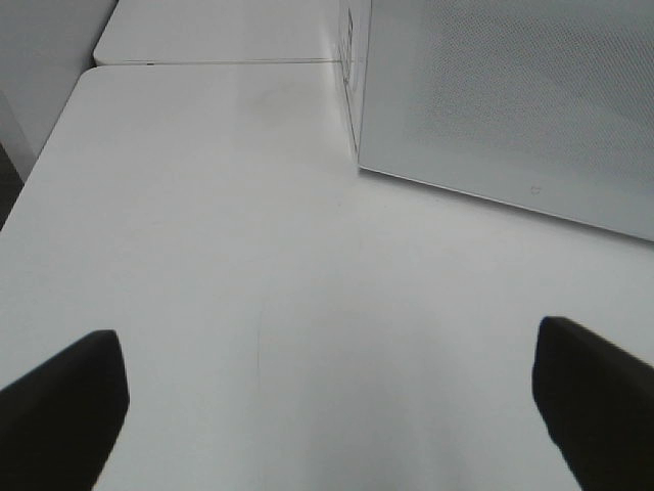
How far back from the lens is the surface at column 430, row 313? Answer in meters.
0.430m or so.
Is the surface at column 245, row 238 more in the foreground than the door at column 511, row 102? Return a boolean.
False
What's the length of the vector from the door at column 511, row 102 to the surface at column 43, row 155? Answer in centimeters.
Straight line: 49.1cm.
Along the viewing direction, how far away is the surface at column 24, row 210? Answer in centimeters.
Depth: 51.0cm.
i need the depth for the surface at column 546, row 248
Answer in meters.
That's 0.481m.
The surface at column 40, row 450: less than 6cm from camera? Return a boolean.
False
